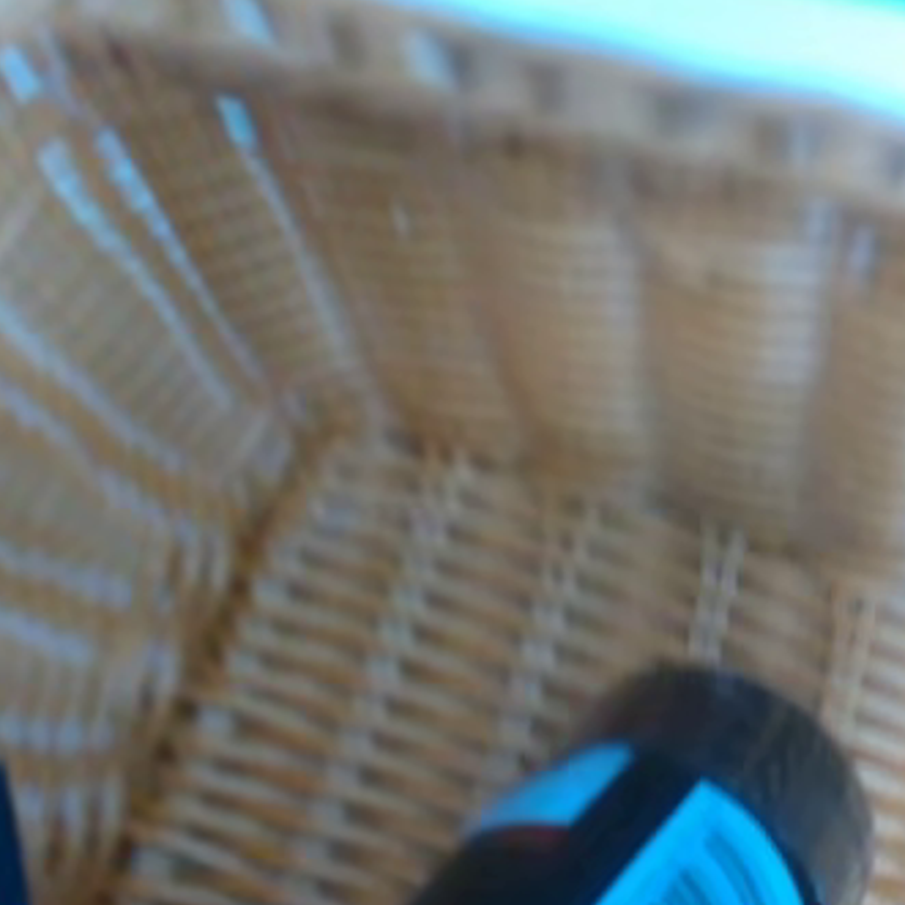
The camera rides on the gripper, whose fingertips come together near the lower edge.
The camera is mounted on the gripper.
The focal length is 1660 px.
In the direction the gripper is pointing, how far off is the basket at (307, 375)? Round it. Say it as you would aloud.

fifteen centimetres

Lateral offset direction of the basket relative to the TCP: left or right?

left

